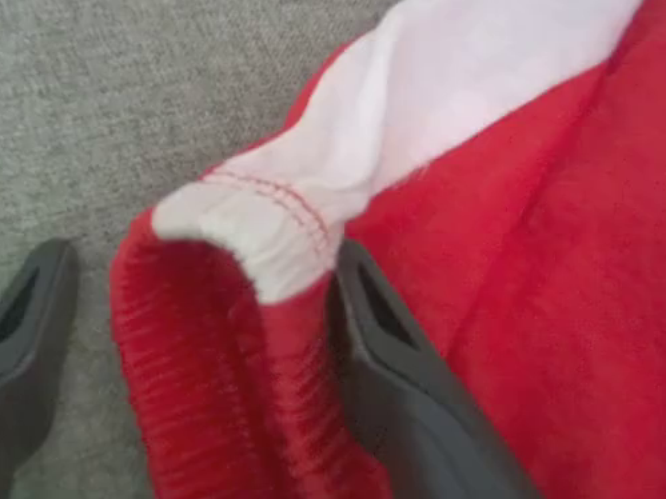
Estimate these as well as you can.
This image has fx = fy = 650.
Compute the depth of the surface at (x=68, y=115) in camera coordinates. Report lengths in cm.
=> Around 10.5 cm.
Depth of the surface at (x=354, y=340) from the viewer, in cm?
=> Roughly 8.5 cm.
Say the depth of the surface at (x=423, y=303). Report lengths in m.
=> I'd estimate 0.109 m.
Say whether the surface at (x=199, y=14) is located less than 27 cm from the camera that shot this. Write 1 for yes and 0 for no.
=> 1
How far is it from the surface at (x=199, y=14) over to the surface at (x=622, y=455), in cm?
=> Best guess: 10.4 cm.
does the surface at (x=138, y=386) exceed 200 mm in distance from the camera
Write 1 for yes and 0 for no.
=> 0
